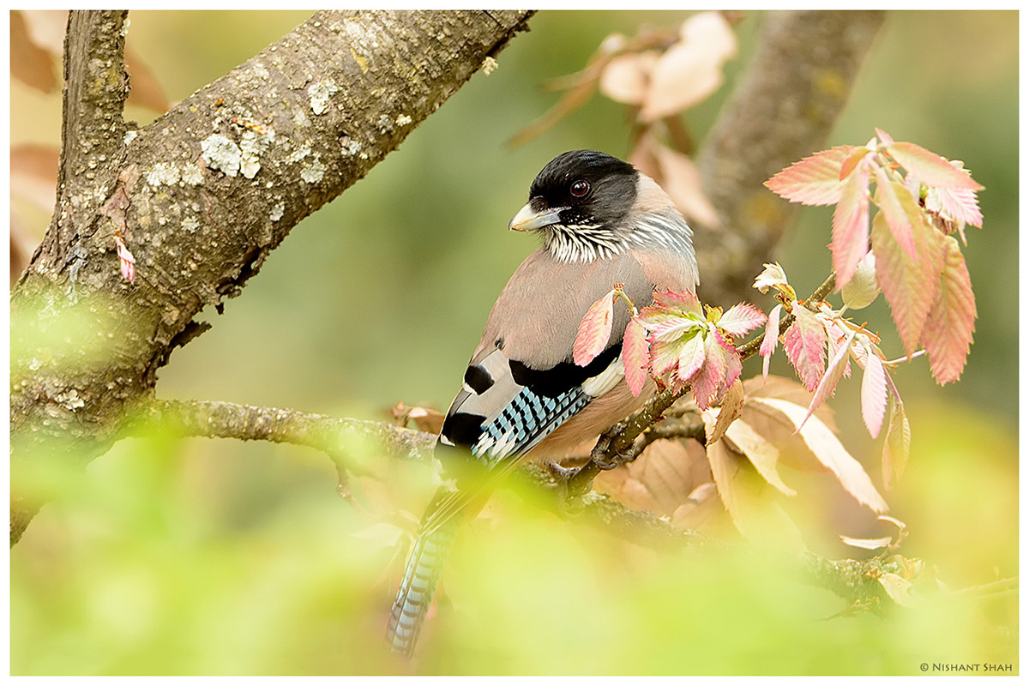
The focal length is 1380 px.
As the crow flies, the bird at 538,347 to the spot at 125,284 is 8 inches.
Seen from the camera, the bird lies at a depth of 29 inches.
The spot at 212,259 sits 26 inches from the camera.
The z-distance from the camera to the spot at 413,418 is 29 inches.
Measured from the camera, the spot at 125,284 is 26 inches away.
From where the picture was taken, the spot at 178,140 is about 26 inches away.
